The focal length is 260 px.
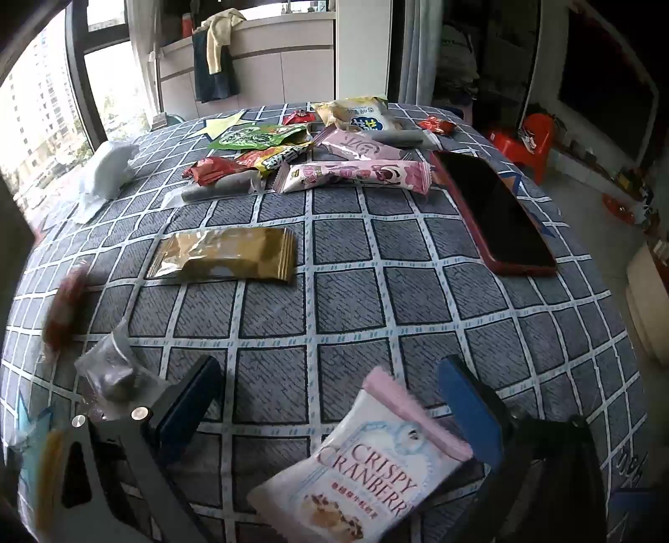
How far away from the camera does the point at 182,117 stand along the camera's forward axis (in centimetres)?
156.5

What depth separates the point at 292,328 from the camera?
0.141 meters

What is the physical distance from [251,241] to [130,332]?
0.110 m

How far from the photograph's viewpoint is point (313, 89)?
1.412 metres

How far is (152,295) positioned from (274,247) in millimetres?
98

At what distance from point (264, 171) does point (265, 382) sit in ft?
0.632

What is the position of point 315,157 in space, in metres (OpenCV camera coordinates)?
(-0.015, -0.137, 0.255)

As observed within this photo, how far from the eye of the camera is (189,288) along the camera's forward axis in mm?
158

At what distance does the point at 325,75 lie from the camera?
1319 mm

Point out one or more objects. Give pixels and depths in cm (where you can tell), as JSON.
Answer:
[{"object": "blurred red packet", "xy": [62, 309]}, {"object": "red case", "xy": [501, 208], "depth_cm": 19.8}, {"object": "pink wrapper", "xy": [356, 176], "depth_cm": 20.6}, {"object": "clear wrapped sweet", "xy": [117, 371]}, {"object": "gold packet", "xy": [225, 255], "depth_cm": 15.9}, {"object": "red stool", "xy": [542, 131]}]

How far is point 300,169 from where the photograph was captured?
21.8 cm

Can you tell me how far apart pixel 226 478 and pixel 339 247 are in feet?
0.515

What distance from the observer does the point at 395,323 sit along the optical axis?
0.142m

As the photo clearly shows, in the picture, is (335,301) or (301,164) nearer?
(335,301)

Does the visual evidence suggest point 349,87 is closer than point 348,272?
No

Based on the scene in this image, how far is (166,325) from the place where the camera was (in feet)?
0.464

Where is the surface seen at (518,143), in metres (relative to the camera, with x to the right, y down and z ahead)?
(1.584, -1.183, 1.472)

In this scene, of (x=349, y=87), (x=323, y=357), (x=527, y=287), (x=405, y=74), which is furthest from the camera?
(x=349, y=87)
